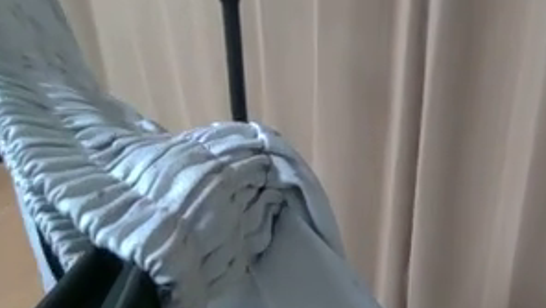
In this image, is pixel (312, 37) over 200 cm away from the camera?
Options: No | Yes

No

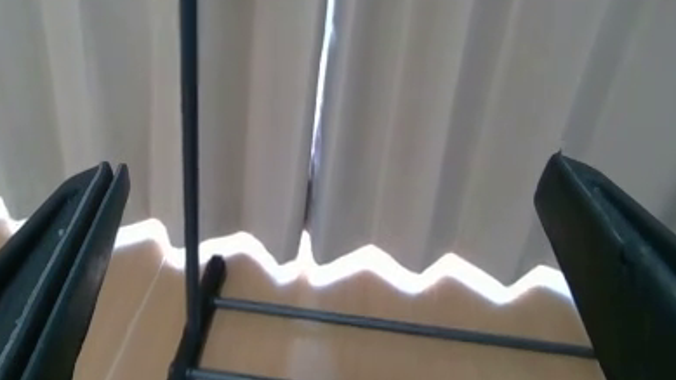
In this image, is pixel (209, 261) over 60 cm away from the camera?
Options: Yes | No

Yes

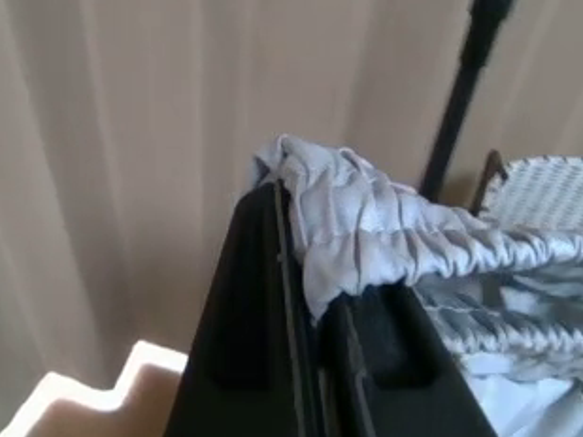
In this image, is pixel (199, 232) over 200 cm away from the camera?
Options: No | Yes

No

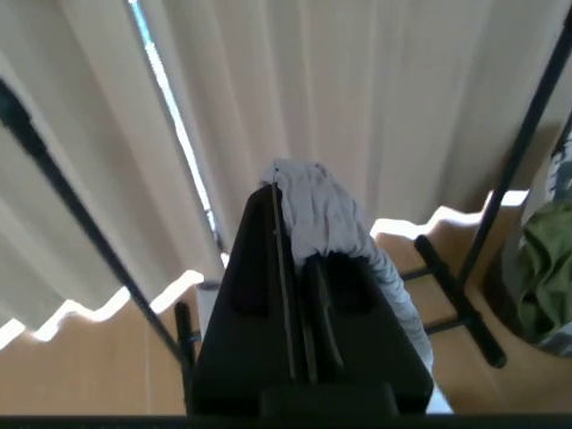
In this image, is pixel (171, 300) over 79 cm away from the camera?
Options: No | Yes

Yes

